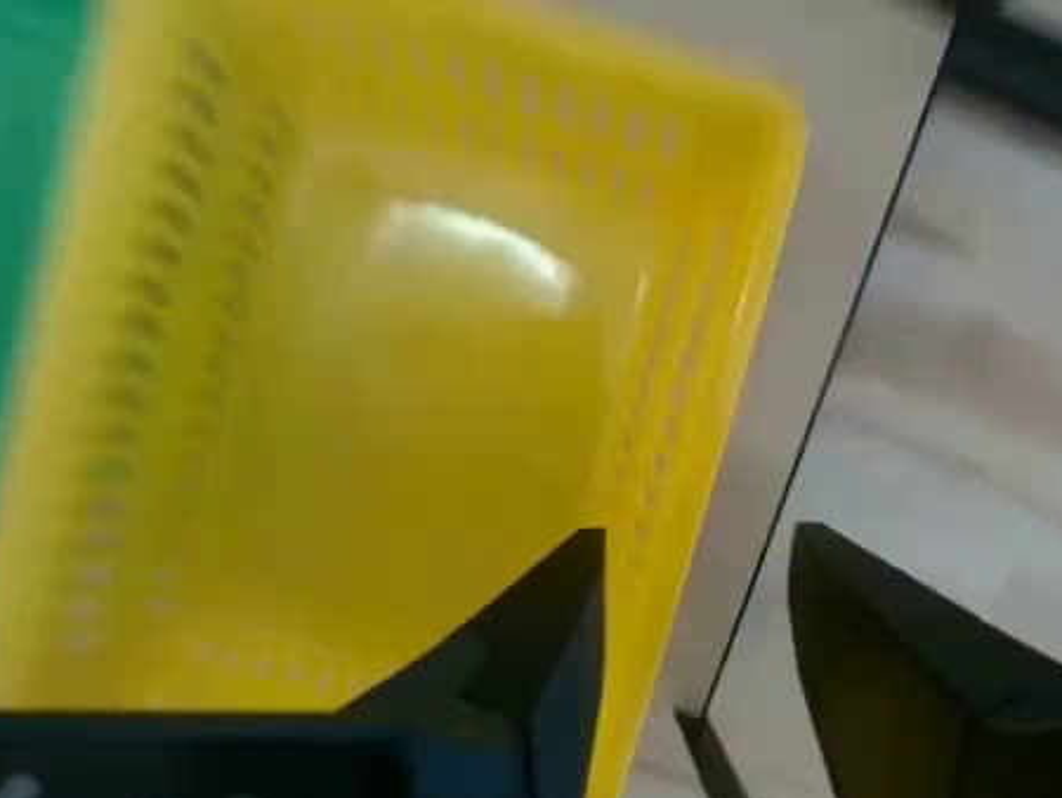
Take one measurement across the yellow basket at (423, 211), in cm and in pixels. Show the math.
Real size ≈ 12.1 cm
Opposite edges: (39, 308), (716, 462)
Apparent size = √((716 − 39)² + (462 − 308)²) = 694 px
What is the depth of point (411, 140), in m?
0.184
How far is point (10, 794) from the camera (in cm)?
3.5
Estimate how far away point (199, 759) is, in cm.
3.4
